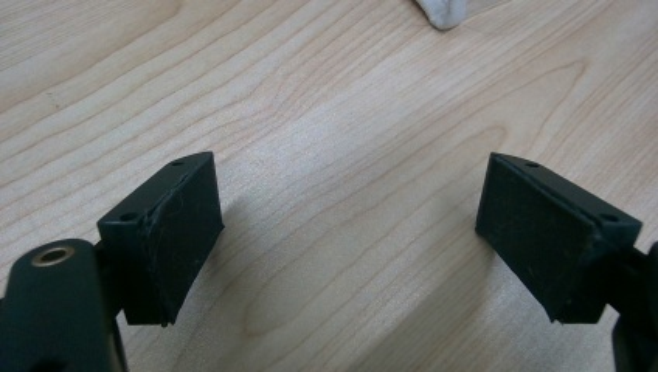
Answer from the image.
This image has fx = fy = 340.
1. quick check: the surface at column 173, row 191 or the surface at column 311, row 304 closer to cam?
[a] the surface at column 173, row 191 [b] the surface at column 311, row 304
[a]
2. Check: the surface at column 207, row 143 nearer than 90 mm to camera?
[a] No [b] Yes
[a]
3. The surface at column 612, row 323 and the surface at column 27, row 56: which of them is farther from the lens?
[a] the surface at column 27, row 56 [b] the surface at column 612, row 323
[a]
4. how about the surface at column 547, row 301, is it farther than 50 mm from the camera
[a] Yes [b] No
[a]
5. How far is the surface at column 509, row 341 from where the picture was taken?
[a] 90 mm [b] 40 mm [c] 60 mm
[a]
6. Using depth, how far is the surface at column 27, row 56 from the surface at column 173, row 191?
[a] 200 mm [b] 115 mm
[b]
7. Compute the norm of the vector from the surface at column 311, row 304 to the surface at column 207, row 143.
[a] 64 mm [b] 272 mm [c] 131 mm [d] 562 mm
[a]
